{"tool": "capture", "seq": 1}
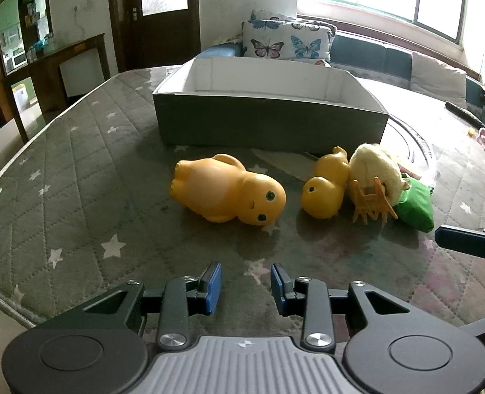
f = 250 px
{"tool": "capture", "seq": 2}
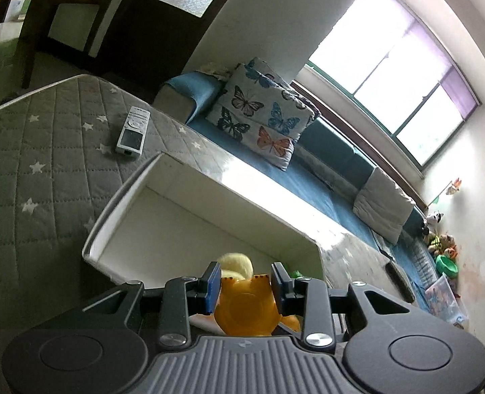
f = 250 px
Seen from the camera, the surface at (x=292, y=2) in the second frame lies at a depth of 141.9 centimetres.
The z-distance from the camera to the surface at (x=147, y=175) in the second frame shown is 30.3 centimetres.
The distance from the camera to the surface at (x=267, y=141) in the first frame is 28.8 centimetres.
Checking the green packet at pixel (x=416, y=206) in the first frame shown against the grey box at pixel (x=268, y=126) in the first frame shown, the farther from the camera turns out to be the grey box.
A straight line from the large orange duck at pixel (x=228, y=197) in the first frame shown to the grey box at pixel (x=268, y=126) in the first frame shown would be 12.6 centimetres long.
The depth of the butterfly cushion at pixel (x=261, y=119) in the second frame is 153.6 centimetres.
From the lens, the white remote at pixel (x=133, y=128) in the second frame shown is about 40.9 centimetres away.
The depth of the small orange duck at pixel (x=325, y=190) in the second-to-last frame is 19.5 centimetres.
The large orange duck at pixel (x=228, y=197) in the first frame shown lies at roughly 18.3 centimetres from the camera.
